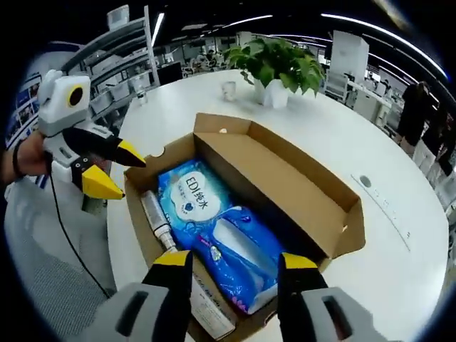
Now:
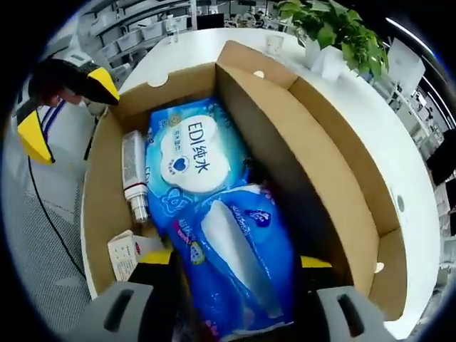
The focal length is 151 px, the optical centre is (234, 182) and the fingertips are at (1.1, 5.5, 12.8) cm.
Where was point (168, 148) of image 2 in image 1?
[177, 198]
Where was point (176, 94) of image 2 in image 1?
[171, 160]
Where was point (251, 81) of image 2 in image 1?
[219, 141]
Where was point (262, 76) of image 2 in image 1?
[225, 132]
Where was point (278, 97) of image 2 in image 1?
[240, 144]
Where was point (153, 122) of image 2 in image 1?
[161, 182]
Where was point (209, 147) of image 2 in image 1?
[205, 191]
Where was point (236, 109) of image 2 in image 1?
[215, 163]
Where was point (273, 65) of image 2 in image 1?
[231, 121]
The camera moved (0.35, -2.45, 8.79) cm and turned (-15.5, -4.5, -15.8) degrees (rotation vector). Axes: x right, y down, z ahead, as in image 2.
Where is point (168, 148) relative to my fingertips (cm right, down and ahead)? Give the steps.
Match in image 1: (177, 198)
Lens distortion: too large to triangulate
Depth by eye ≈ 16.2 cm
Right of the camera ≈ -7.8 cm
Down from the camera ≈ -4.0 cm
Offset = (right, down, depth) - fingertips = (-7.8, -4.0, 16.2) - (1.1, 5.5, 12.8) = (-8.9, -9.5, 3.4) cm
Between the fingers? no
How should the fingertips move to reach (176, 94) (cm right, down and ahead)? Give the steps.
Match in image 1: (171, 160)
Lens distortion: too large to triangulate
Depth by eye ≈ 16.3 cm
Right of the camera ≈ -7.7 cm
Down from the camera ≈ -11.7 cm
Offset = (right, down, depth) - fingertips = (-7.7, -11.7, 16.3) - (1.1, 5.5, 12.8) = (-8.8, -17.2, 3.5) cm
Between the fingers? no
